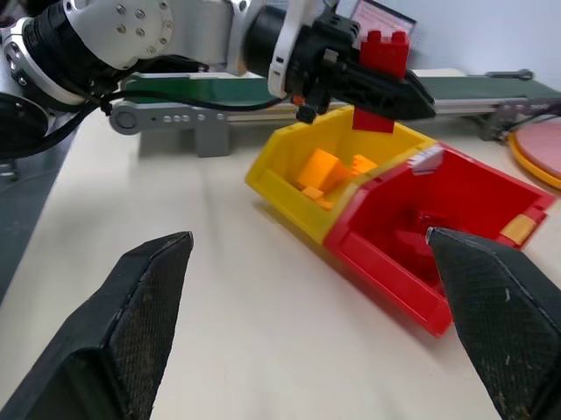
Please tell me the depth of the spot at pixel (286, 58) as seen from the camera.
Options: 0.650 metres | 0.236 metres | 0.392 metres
0.236 metres
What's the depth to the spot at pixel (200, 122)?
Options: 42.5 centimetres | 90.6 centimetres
42.5 centimetres
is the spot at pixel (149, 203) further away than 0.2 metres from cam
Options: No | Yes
Yes
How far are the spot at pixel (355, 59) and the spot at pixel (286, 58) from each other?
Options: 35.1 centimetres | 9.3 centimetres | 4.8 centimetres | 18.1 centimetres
4.8 centimetres
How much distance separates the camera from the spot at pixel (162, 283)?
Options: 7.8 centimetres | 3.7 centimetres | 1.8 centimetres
7.8 centimetres
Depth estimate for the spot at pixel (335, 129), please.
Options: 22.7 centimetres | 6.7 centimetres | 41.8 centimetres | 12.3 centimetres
41.8 centimetres
